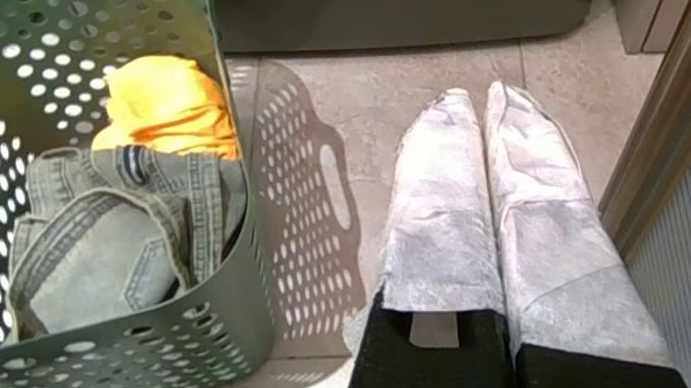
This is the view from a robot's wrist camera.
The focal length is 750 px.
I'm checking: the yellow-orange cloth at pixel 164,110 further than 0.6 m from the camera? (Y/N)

Y

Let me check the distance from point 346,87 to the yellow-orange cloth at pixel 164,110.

About 0.244 m apart.

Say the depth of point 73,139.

Around 0.865 m.

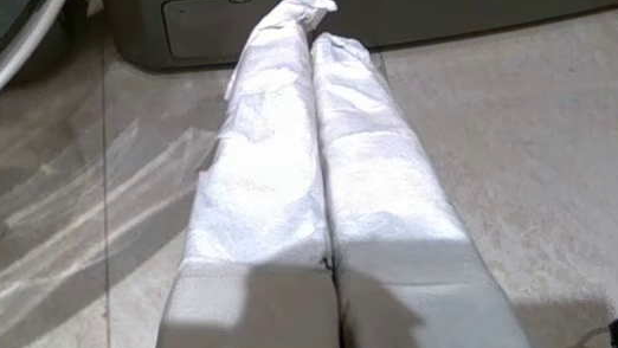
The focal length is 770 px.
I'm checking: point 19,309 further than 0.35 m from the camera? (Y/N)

Y

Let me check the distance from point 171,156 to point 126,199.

About 0.069 m apart.

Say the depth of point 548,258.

Around 0.844 m.

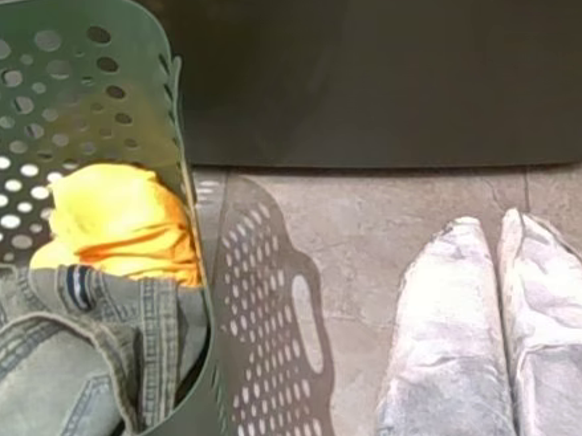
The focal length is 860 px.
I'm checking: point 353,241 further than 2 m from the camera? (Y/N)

N

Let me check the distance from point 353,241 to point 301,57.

About 0.208 m apart.

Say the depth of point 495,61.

Around 0.796 m.

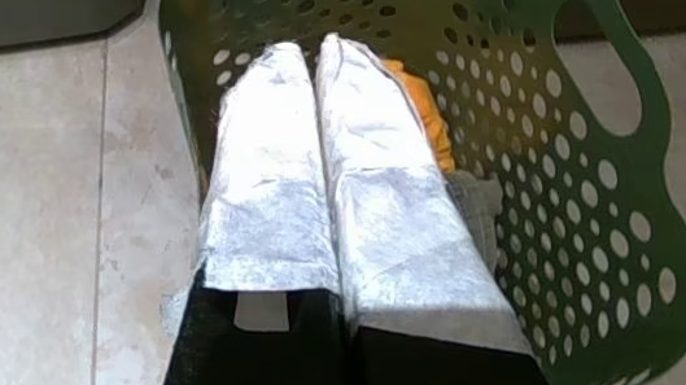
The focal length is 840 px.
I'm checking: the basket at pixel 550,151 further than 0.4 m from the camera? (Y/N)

Y

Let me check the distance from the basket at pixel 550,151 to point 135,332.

About 0.404 m apart.

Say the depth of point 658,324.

Around 0.549 m.

